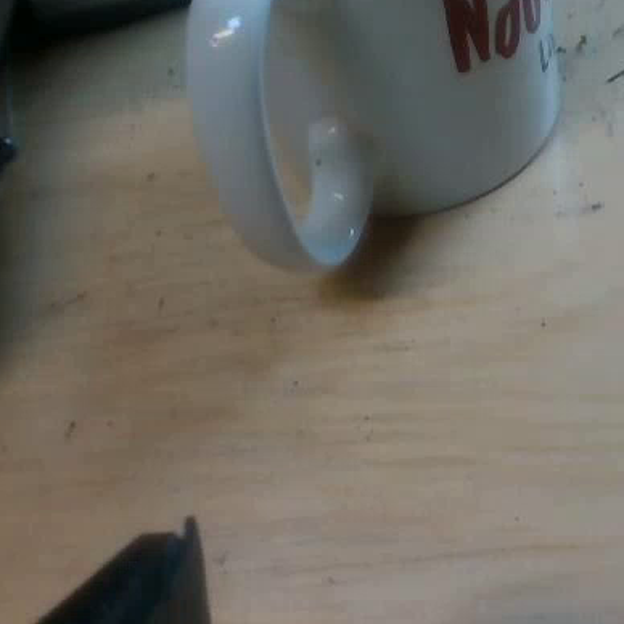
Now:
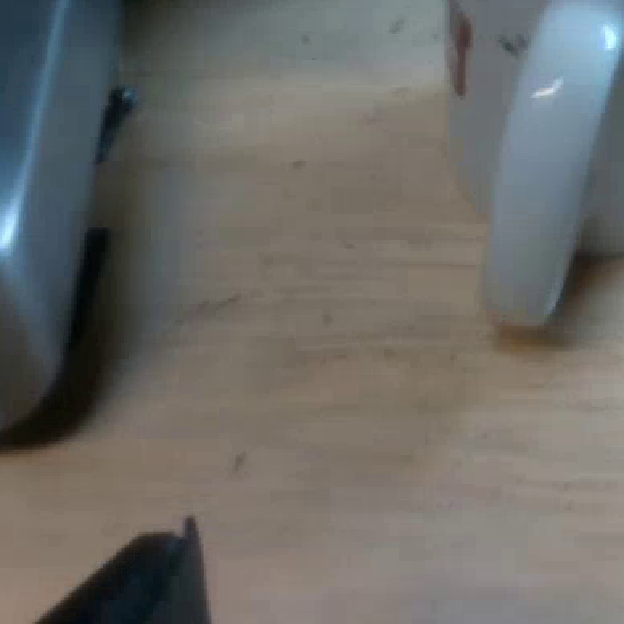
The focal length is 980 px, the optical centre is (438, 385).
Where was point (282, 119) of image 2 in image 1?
[144, 140]
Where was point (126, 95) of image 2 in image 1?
[7, 143]
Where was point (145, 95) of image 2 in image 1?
[30, 140]
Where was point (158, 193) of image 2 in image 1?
[29, 217]
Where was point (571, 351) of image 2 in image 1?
[385, 301]
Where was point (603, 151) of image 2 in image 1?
[367, 100]
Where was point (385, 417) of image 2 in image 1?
[204, 380]
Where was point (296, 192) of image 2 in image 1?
[149, 198]
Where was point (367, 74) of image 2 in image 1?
hidden
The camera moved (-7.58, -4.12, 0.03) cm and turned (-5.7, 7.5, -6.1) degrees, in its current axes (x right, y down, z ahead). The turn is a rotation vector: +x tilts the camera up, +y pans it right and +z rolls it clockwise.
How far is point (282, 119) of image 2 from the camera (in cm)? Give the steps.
Match in image 1: (144, 140)
Lens distortion: small
Without the rotation = (144, 140) rotated by (5.7, -7.5, 6.1) degrees = (21, -22)
Parallax in x = 21 - 282 = -261 px
Pixels from centre = 21 - 438 = -417 px
Depth = (focal length · move right - pixels from centre · move ahead) / parallax = (980 · (-7.58) - (-417) · 0.03) / (-261) = (-7428.4 - (-12.51)) / (-261) = -7415.89 / (-261) = 28.4 cm
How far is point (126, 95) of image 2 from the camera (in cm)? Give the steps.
Match in image 1: (7, 143)
Lens distortion: small
Without the rotation = (7, 143) rotated by (5.7, -7.5, 6.1) degrees = (-137, -42)
Parallax in x = -137 - 126 = -263 px
Pixels from centre = -137 - 438 = -575 px
Depth = (focal length · move right - pixels from centre · move ahead) / parallax = (980 · (-7.58) - (-575) · 0.03) / (-263) = (-7428.4 - (-17.25)) / (-263) = -7411.15 / (-263) = 28.2 cm
